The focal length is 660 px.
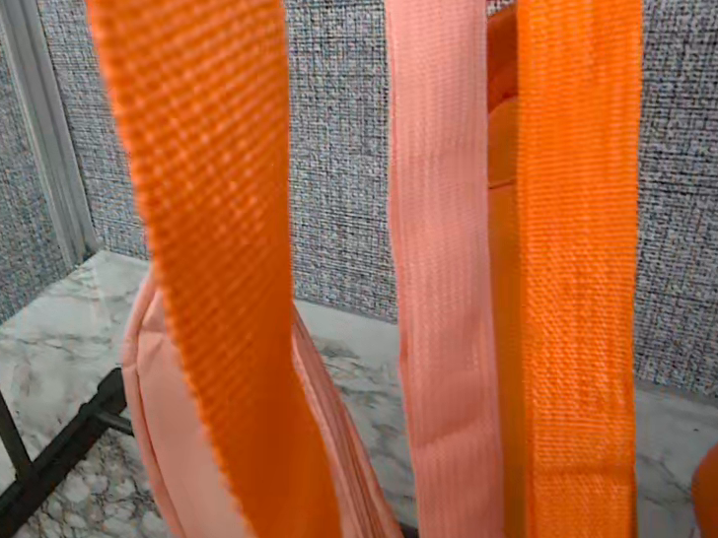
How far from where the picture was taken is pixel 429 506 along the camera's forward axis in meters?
0.256

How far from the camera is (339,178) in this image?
28.46 inches

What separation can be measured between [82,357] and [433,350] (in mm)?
620

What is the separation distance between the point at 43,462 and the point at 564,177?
53.0 cm

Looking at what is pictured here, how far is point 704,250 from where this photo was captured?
0.628m

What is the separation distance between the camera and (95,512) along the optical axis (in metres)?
0.537

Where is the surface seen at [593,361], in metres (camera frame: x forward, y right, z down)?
(0.212, 0.062, 0.026)

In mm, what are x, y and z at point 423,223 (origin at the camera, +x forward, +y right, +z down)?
(227, 17, -13)

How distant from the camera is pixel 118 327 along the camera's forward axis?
78.6 cm

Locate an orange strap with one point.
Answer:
(200,182)

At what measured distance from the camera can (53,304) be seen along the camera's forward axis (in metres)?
0.839

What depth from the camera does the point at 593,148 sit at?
0.200 metres

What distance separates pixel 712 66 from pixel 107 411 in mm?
556

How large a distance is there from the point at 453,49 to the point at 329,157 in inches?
19.84

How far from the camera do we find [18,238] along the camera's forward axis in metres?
0.807
